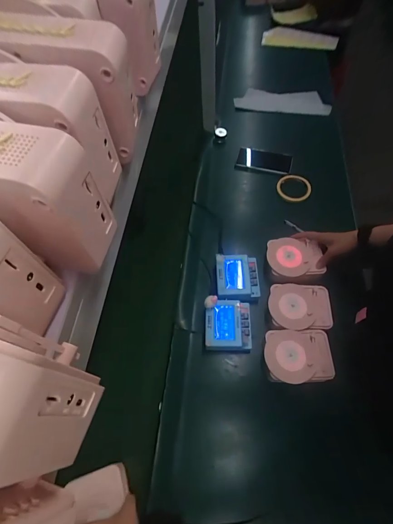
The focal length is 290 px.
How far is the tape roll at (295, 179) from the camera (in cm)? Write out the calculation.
Opposite edges: (276, 188), (311, 188)
Real size ≈ 10.0 cm
Size in pixels = 311 - 276 = 35 px
Depth = focal length · real size / size in pixels = 290 · 10.0 / 35 = 82.9 cm
